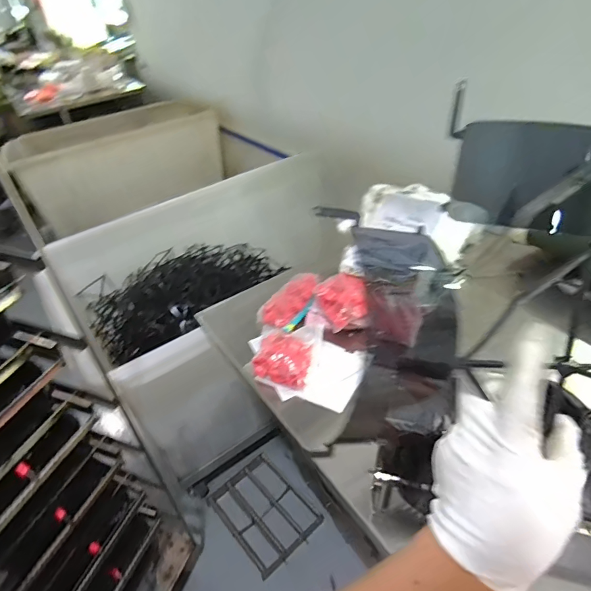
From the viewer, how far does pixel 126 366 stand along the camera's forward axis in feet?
3.141

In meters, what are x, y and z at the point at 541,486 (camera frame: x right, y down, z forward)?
(0.150, 0.117, 0.260)

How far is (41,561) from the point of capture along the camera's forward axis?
0.810 metres

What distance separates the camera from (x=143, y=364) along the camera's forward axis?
987 millimetres

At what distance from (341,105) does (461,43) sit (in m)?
0.533

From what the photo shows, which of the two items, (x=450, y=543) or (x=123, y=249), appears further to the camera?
(x=123, y=249)

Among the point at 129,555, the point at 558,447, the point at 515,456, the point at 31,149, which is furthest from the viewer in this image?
the point at 31,149

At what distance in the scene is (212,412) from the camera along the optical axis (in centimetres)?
132.6

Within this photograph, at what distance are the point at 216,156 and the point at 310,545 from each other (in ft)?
7.379

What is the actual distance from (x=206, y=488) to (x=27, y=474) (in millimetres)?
810

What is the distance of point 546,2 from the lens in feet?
3.336

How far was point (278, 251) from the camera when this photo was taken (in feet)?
6.124

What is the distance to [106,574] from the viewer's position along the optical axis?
0.997 m

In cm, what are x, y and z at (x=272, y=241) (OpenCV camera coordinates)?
(-10.4, -24.2, 187.6)

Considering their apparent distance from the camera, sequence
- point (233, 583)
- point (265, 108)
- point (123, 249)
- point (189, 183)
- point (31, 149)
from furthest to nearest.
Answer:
point (189, 183) → point (31, 149) → point (265, 108) → point (123, 249) → point (233, 583)

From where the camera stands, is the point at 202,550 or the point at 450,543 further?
the point at 202,550

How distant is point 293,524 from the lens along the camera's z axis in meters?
1.327

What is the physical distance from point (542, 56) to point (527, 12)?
4.60 inches

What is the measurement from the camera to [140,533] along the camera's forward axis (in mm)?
1131

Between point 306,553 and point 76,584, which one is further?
point 306,553

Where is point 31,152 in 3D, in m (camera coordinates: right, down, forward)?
(-1.459, -0.793, 2.325)

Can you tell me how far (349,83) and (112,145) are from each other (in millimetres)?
1522

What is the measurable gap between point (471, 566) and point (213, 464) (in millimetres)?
1337
